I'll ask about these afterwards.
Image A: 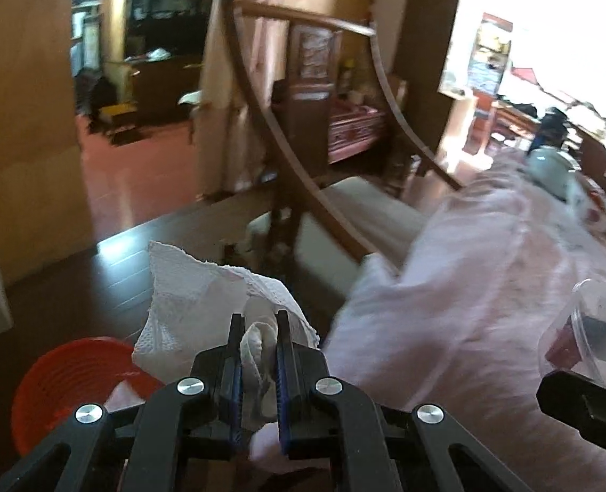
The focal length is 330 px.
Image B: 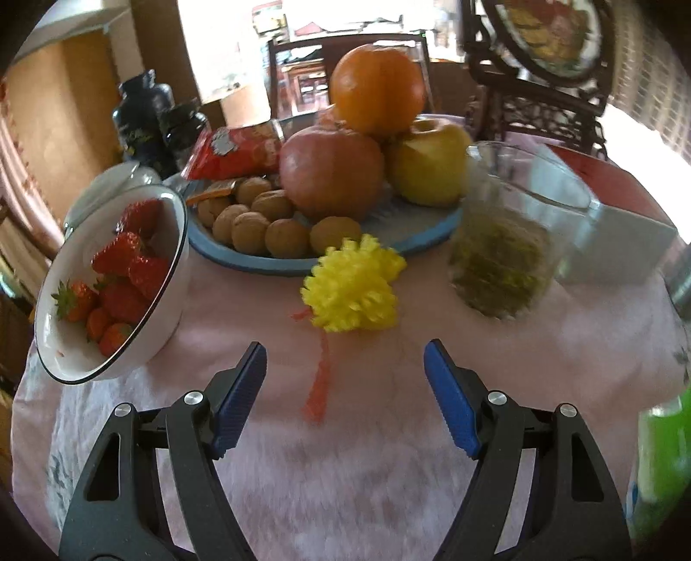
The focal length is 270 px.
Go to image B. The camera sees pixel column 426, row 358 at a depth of eleven centimetres.
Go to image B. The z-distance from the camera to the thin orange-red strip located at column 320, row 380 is thirteen centimetres.
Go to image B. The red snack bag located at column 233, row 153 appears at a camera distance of twenty-two centimetres.
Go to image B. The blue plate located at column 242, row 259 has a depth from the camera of sixteen centimetres.
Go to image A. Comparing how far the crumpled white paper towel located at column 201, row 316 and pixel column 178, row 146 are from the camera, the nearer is the crumpled white paper towel located at column 201, row 316.
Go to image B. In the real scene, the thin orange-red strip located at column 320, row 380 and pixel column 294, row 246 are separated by nine centimetres, point to point.
